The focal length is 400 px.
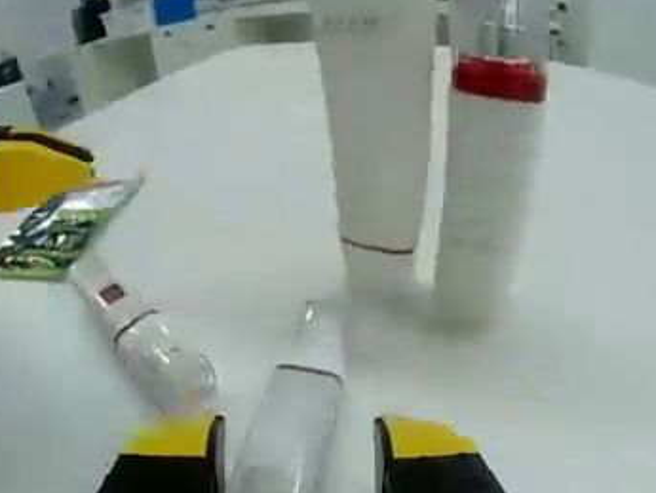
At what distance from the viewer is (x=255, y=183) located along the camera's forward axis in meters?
0.34

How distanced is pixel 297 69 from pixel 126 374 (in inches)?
25.65

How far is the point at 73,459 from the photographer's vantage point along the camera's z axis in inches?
5.64

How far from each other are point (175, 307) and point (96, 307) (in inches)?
1.96

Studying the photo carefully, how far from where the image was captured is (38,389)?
0.17 meters

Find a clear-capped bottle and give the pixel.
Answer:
(139, 339)

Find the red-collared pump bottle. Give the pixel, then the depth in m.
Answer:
[485,168], 0.144 m

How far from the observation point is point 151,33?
255.0 cm

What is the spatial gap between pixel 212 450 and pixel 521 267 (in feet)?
0.71

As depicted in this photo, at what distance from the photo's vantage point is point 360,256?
0.691 ft

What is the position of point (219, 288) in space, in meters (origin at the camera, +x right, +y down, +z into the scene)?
(-0.066, 0.025, 0.237)

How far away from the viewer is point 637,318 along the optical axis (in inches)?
7.45

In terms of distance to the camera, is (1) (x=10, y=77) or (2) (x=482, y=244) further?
(1) (x=10, y=77)

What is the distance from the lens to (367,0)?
13.3 cm

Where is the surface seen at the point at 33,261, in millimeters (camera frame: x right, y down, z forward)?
(-238, 13, 263)

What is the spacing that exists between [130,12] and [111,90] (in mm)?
793

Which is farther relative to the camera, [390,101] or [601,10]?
[601,10]

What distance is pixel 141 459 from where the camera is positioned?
7.7cm

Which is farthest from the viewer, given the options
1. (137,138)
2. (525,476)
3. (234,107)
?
(234,107)

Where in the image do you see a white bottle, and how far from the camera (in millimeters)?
(288, 440), 131 millimeters
